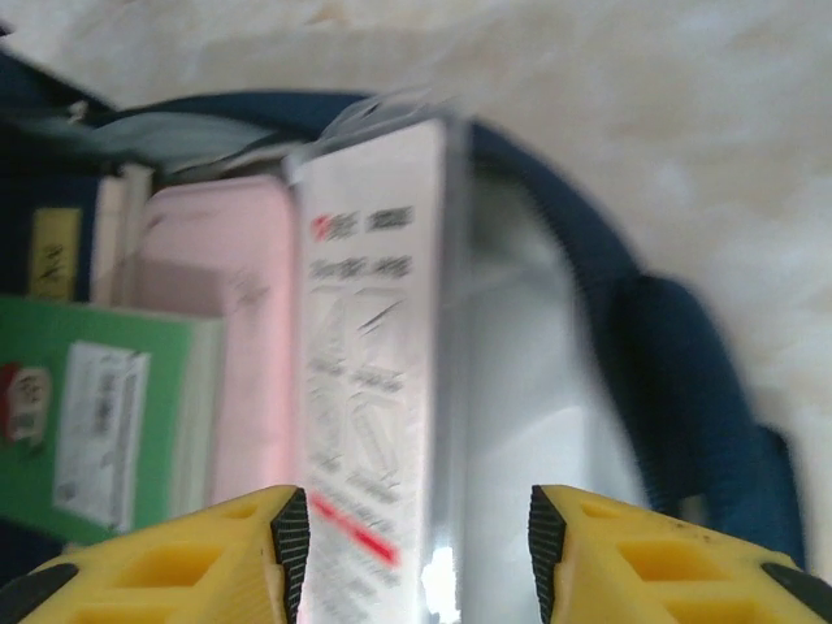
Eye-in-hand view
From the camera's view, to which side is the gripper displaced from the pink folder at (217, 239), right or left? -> Right
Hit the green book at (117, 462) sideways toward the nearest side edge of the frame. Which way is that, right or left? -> Left
